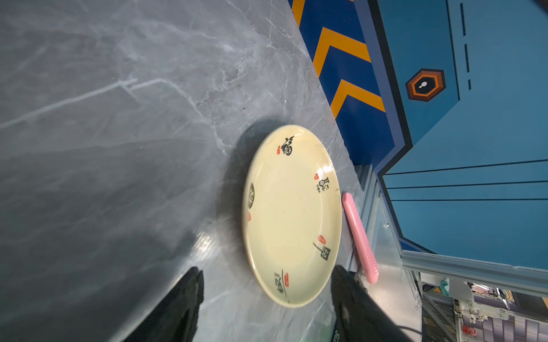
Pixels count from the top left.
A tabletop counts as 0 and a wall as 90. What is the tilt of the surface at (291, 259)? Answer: Approximately 7°.
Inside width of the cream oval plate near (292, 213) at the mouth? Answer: Approximately 0.144 m.
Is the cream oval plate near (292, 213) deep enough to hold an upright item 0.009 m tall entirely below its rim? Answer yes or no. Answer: Yes.
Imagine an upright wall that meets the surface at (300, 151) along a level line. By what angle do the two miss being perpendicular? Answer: Approximately 23°.
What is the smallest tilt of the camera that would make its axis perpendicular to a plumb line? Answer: Approximately 42°.
